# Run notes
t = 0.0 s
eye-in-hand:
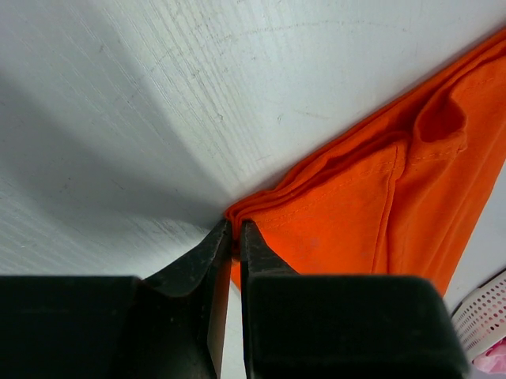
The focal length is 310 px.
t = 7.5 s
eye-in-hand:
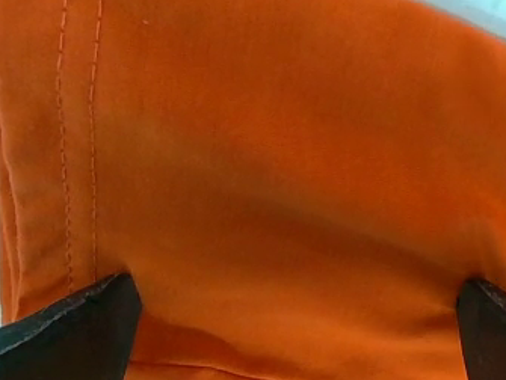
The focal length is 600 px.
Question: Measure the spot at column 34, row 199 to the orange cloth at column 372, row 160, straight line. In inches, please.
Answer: About 2.8 in.

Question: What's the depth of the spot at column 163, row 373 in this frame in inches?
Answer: About 6.0 in.

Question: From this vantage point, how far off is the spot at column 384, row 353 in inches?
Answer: About 5.7 in.

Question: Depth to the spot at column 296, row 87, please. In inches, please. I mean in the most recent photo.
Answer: About 4.6 in.

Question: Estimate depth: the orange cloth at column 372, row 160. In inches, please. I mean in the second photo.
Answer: About 4.8 in.

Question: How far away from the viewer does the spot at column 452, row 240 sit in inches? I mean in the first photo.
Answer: About 11.8 in.

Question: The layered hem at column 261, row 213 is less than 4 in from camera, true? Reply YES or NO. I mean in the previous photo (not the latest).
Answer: NO.

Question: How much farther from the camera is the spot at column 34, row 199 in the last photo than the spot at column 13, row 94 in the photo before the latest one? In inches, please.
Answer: 2.0 in.

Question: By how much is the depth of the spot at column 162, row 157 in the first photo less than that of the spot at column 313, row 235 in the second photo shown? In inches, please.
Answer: 0.8 in.

